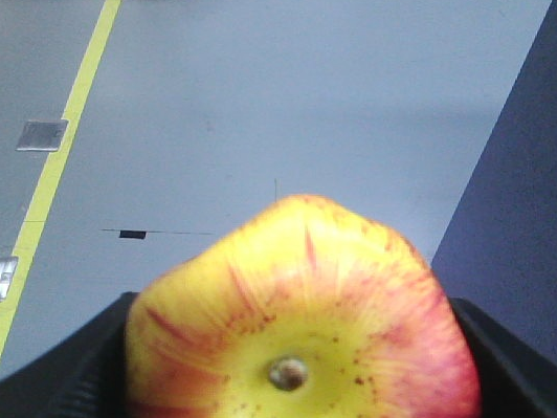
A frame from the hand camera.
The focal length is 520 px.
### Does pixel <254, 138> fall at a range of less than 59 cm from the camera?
No

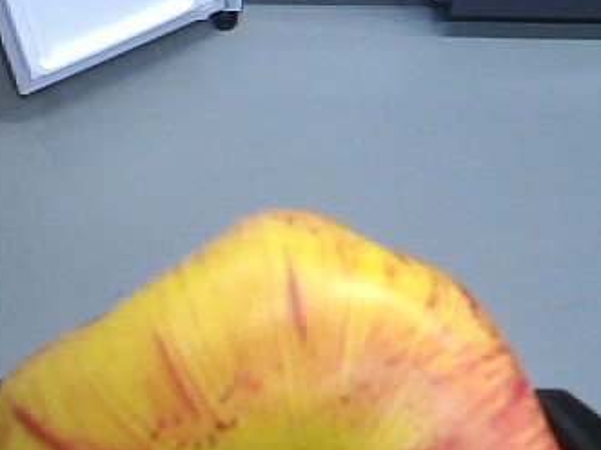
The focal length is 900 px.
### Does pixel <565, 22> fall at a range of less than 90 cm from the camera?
No

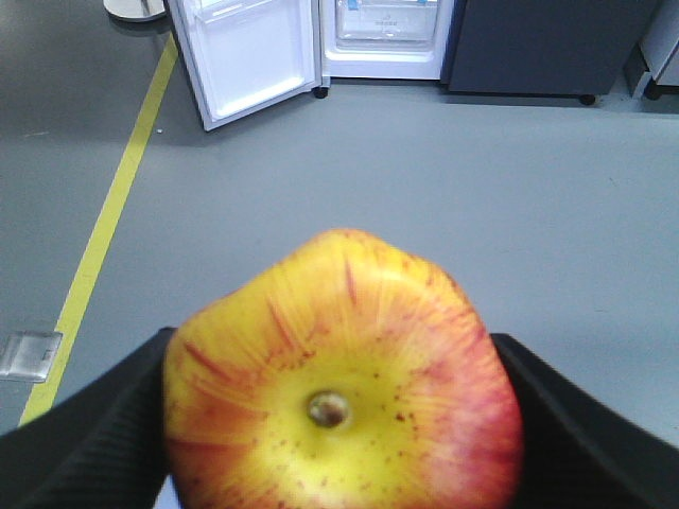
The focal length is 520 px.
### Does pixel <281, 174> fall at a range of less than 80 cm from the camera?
No

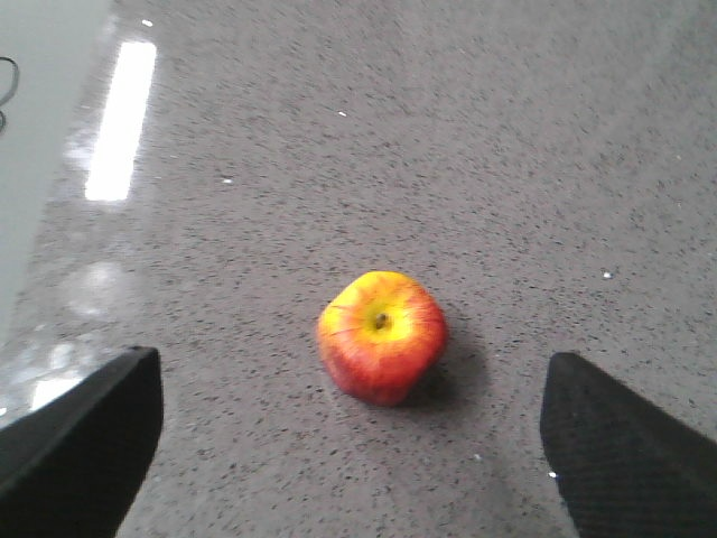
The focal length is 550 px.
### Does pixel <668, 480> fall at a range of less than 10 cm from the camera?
Yes

